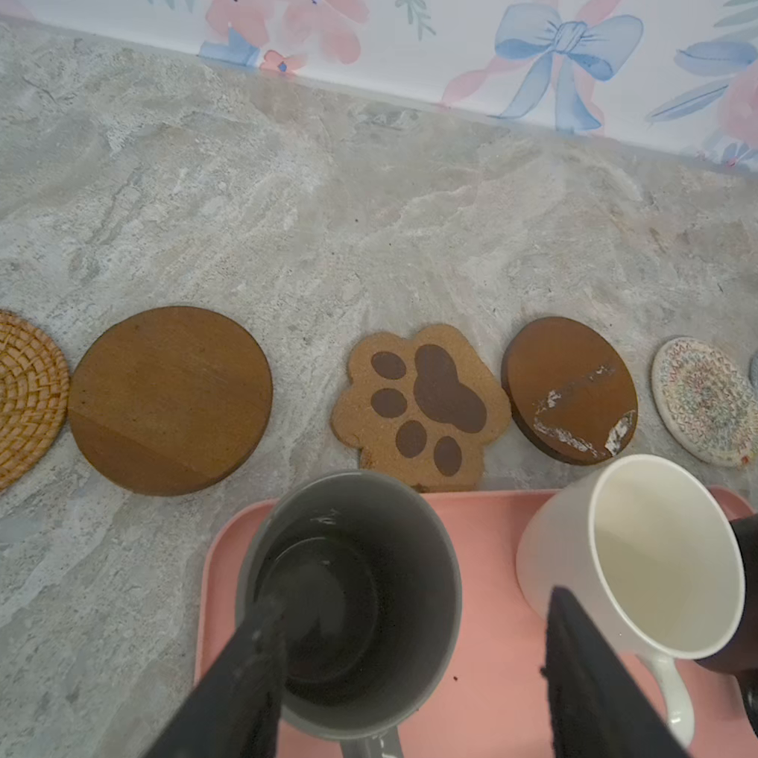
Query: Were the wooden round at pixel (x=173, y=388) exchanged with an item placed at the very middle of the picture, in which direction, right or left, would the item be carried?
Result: Left.
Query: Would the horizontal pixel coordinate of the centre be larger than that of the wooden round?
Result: Yes.
